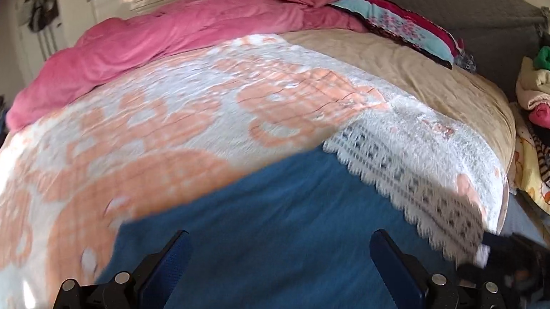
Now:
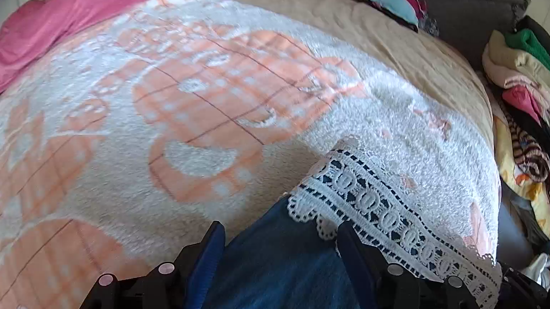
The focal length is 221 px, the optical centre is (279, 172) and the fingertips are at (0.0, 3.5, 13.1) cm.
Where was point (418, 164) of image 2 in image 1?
[413, 145]
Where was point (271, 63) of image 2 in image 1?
[324, 88]
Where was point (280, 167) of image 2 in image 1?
[322, 135]
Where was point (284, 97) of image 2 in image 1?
[330, 106]
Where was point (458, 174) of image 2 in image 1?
[449, 156]
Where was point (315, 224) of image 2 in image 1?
[336, 154]
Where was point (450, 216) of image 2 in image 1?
[435, 174]
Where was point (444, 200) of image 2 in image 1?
[431, 165]
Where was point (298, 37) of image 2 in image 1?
[343, 74]
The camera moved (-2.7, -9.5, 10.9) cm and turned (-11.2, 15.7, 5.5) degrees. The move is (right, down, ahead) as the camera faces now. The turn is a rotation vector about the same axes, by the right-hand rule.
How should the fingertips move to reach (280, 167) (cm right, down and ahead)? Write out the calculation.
Same point in image 1: (322, 135)
Lens distortion: small
Without the rotation = (322, 135) rotated by (11.2, -15.7, -5.5) degrees = (255, 88)
Parallax in y = 88 - 167 = -79 px
Pixels from centre = 88 - 172 = -84 px
Depth = (focal length × move down - pixels from centre × move ahead) / parallax = (221 × (-9.5) - (-84) × 10.9) / (-79) = (-2099.5 - (-915.6)) / (-79) = -1183.9 / (-79) = 15.0 cm
Right of the camera = (x - centre x) × depth / focal length = (280 - 279) × 15.0 / 221 = 0.1 cm
Down from the camera = (y - centre y) × depth / focal length = (167 - 172) × 15.0 / 221 = -0.3 cm
From the fingertips = (right, down, depth) - fingertips = (0.1, -0.3, 15.0) - (0.0, 3.5, 13.1) = (0.1, -3.8, 1.9) cm
If I closed now, would that point be between the fingertips? no
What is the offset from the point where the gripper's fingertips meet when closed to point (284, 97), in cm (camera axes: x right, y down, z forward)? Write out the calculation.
Same point in image 1: (330, 106)
Lens distortion: small
Without the rotation = (330, 106) rotated by (11.2, -15.7, -5.5) degrees = (261, 55)
Parallax in y = 55 - 97 = -42 px
Pixels from centre = 55 - 172 = -117 px
Depth = (focal length × move down - pixels from centre × move ahead) / parallax = (221 × (-9.5) - (-117) × 10.9) / (-42) = (-2099.5 - (-1275.3)) / (-42) = -824.2 / (-42) = 19.6 cm
Right of the camera ≈ 0.4 cm
Down from the camera ≈ -7.0 cm
From the fingertips = (right, down, depth) - fingertips = (0.4, -7.0, 19.6) - (0.0, 3.5, 13.1) = (0.4, -10.5, 6.5) cm
If I closed now, would that point be between the fingertips? no
